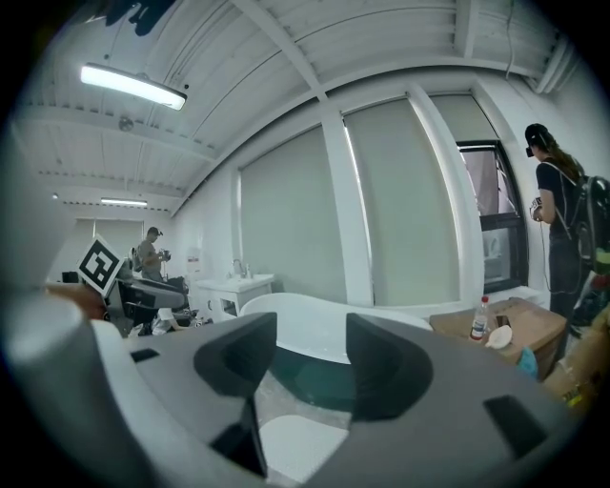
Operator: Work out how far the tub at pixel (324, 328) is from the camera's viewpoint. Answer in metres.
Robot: Approximately 1.148 metres
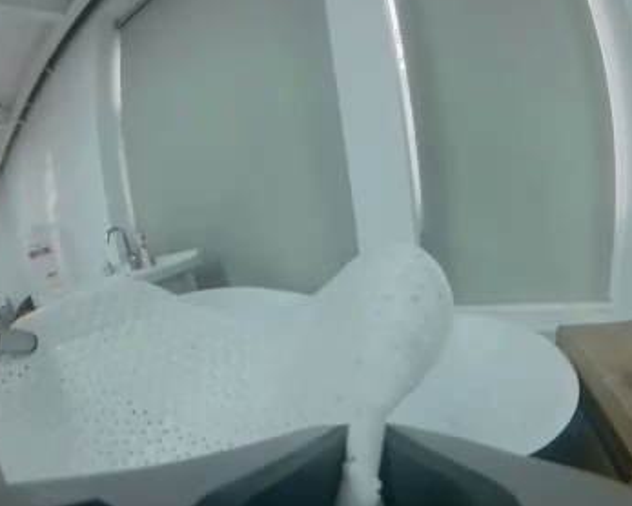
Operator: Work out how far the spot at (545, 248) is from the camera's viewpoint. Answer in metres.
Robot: Approximately 0.853 metres
